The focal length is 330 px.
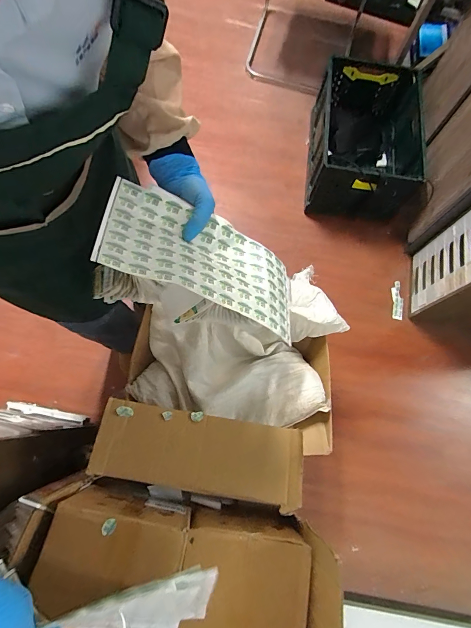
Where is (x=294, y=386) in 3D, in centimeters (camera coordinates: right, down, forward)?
(15.6, 19.3, 87.7)

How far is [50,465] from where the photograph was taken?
0.79m

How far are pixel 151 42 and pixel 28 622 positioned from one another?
51.2cm

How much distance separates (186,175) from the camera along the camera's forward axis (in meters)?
0.44

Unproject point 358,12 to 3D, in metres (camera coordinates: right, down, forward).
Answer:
(0.601, -1.471, 1.607)

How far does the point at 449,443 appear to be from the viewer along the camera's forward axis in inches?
46.52

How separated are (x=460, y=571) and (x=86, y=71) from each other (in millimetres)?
1570

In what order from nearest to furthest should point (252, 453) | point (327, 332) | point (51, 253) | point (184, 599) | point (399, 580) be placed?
point (184, 599), point (51, 253), point (252, 453), point (327, 332), point (399, 580)

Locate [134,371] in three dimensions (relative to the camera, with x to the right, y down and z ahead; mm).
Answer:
(-270, 153, 875)

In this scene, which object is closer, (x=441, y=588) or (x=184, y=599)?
(x=184, y=599)

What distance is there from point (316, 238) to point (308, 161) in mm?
359

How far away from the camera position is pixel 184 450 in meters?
0.67

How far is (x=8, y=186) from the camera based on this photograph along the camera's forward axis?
12.22 inches

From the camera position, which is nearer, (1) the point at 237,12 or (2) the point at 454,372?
(2) the point at 454,372

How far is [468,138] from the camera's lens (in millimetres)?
1131

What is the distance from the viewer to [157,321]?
91.7 cm

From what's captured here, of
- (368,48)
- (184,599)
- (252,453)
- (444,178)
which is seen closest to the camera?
(184,599)

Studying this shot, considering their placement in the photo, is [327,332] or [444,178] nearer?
[327,332]

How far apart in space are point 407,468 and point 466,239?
2.636ft

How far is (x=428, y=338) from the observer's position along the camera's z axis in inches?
55.29

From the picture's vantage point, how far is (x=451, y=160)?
117.8 cm

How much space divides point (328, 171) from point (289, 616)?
127.9 cm

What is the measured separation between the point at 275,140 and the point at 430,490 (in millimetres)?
1589
